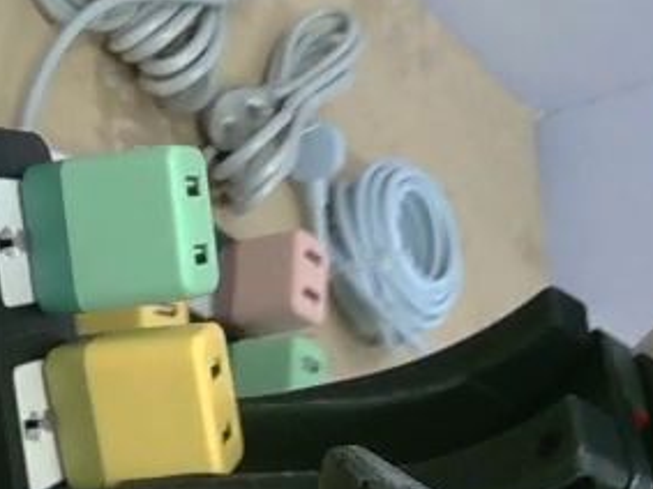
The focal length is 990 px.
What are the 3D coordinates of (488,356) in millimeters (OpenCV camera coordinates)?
(39, 29, 267)

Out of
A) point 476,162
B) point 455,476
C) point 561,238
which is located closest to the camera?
point 455,476

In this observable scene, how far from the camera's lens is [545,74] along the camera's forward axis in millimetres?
978

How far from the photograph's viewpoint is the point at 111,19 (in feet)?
1.518

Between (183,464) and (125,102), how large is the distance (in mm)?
267

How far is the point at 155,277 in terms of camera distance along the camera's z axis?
0.249 metres

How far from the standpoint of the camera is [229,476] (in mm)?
255

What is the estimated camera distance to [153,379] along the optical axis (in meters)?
0.252

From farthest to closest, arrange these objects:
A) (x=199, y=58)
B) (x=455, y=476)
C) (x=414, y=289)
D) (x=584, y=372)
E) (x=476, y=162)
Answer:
(x=476, y=162) > (x=414, y=289) > (x=199, y=58) > (x=584, y=372) > (x=455, y=476)

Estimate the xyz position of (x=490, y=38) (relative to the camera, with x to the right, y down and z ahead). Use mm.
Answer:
(131, -175, 910)

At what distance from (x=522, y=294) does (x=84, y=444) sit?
0.682m

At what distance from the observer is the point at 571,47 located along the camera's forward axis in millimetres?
936

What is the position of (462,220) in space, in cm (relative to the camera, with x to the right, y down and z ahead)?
(10.0, -1.8, 82.0)

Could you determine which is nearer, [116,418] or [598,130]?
[116,418]

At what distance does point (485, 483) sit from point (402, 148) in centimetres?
53.9

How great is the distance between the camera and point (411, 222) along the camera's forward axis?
2.090ft

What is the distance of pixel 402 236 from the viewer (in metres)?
0.629

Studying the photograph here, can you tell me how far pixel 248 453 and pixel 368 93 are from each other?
47.7cm

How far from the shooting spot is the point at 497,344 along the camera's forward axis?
0.885ft

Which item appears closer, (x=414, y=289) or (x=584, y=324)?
(x=584, y=324)

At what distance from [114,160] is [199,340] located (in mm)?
51

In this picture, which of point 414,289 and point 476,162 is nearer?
point 414,289

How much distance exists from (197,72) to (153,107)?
0.038 meters
